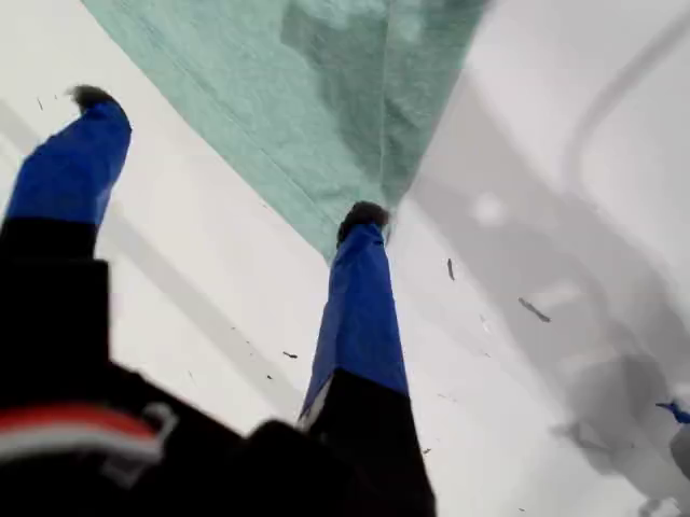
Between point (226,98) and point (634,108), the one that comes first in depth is point (634,108).
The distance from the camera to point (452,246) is 24 cm.
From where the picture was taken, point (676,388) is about 22 cm away.
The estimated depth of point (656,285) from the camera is 21 cm.
